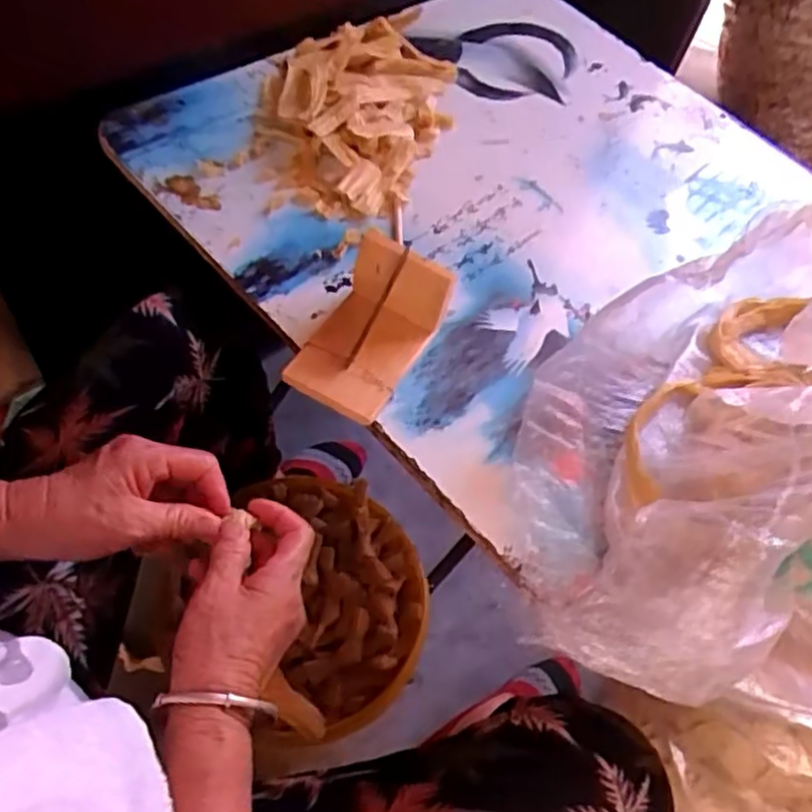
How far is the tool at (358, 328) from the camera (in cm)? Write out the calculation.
Opposite edges: (418, 255), (328, 407)
Physical size across the view ≈ 12.9 cm
Size in pixels = √((418 - 328)² + (407 - 255)²) = 177 px
Focal length ≈ 700 px
Depth = focal length · physical size / size in pixels = 700 · 12.9 / 177 = 51.0 cm
